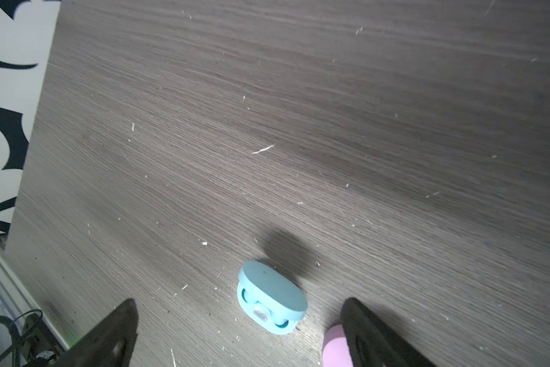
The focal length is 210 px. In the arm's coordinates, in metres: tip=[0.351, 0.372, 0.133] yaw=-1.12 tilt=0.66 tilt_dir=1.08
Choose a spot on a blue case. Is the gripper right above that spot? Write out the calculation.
Blue case: pixel (271, 300)
Spot straight below the gripper: (295, 253)
Error right in the image ~ -0.006 m
Error up in the image ~ -0.022 m
Image right, in the arm's axes = (cos(yaw), sin(yaw)) = (cos(-1.12), sin(-1.12)) = (0.436, -0.900)
Image up, in the arm's axes = (-sin(yaw), cos(yaw)) = (0.900, 0.436)
Move = error right * image right + error up * image up = -0.006 * (0.436, -0.900) + (-0.022) * (0.900, 0.436) = (-0.022, -0.004) m
Target = tip + move = (0.351, 0.372) + (-0.022, -0.004) = (0.329, 0.368) m
Distance to move = sqrt((-0.022)**2 + (-0.004)**2) = 0.022 m
Lined up (within 0.02 m)? 0.022 >= 0.02, so no
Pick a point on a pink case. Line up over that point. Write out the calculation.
Pink case: pixel (335, 351)
Spot straight below the gripper: (295, 253)
Error right in the image ~ 0.035 m
Error up in the image ~ -0.063 m
Image right, in the arm's axes = (cos(yaw), sin(yaw)) = (cos(-1.12), sin(-1.12)) = (0.436, -0.900)
Image up, in the arm's axes = (-sin(yaw), cos(yaw)) = (0.900, 0.436)
Move = error right * image right + error up * image up = 0.035 * (0.436, -0.900) + (-0.063) * (0.900, 0.436) = (-0.041, -0.059) m
Target = tip + move = (0.351, 0.372) + (-0.041, -0.059) = (0.310, 0.313) m
Distance to move = sqrt((-0.041)**2 + (-0.059)**2) = 0.072 m
Already lined up (within 0.02 m)? 0.072 >= 0.02, so no
